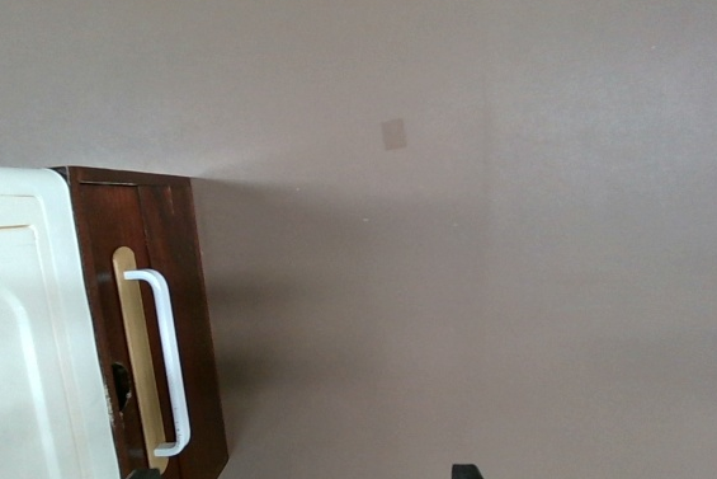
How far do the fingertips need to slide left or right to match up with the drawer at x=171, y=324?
Left by 0.131m.
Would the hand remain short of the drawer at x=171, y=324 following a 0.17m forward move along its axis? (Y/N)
Y.
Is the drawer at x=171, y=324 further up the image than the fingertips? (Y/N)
Y.
